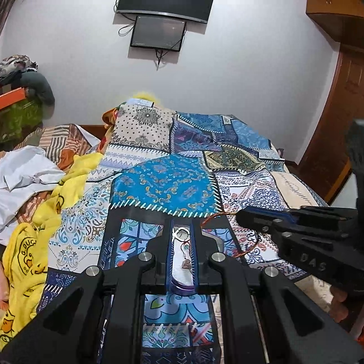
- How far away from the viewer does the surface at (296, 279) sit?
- 0.17m, roughly.
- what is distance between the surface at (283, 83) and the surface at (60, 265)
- ~2.10m
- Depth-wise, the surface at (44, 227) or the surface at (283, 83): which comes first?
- The surface at (44, 227) is closer.
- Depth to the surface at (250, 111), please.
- I'd say 1.57m.
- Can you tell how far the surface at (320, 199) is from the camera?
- Roughly 0.42m.
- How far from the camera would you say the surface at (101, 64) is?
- 1.07m.
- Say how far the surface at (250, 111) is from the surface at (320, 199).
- Around 1.41m.
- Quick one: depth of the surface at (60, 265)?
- It's about 0.22m away.
